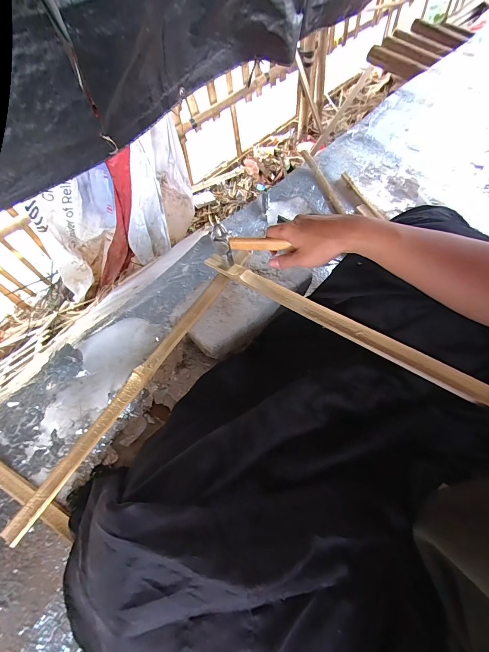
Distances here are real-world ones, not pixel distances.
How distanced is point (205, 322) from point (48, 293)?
1.03 m

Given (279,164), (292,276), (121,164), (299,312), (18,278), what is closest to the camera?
(299,312)

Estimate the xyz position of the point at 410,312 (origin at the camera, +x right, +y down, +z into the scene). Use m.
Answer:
(0.218, -0.018, 0.403)

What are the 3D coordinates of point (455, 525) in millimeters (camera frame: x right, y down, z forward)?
(186, 175, 270)

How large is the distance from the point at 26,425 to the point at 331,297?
1.738 feet

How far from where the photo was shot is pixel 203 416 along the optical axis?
1.437 ft

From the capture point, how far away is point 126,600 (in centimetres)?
25.2

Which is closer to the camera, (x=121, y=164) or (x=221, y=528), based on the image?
(x=221, y=528)

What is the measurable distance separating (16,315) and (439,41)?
71.34 inches

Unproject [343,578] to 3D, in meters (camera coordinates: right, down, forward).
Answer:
(0.092, 0.235, 0.285)

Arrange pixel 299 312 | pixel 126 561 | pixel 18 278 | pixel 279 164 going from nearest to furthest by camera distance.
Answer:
pixel 126 561 → pixel 299 312 → pixel 18 278 → pixel 279 164

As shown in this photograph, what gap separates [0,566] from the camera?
42.9 cm

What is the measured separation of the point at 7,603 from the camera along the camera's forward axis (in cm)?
41.3

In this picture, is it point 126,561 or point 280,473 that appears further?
point 280,473

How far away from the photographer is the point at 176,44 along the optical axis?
2.715 feet

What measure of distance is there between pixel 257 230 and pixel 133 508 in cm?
59.2

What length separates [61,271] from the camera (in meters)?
1.08

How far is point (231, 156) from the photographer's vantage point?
5.064 feet

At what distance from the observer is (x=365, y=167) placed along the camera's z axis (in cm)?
75.1

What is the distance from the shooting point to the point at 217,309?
1.689 feet

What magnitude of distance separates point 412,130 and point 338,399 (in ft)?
2.57

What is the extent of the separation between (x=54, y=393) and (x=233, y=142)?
138.8 cm

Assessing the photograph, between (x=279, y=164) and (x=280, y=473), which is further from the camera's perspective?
(x=279, y=164)
